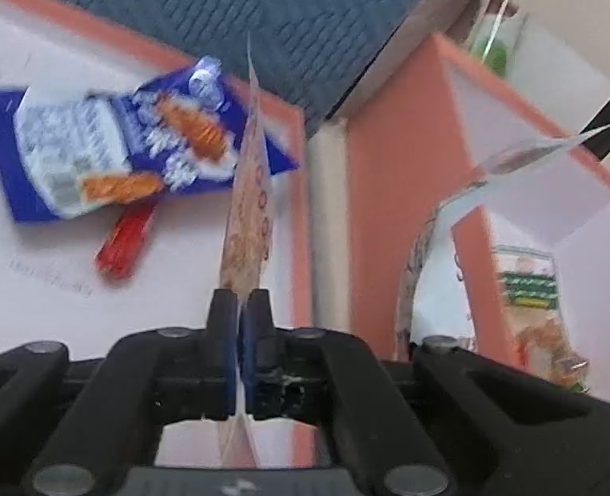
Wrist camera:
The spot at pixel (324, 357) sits 4.2 inches from the camera.
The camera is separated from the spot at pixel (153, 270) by 13.7 inches.
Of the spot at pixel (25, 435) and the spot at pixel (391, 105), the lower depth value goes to the spot at pixel (25, 435).
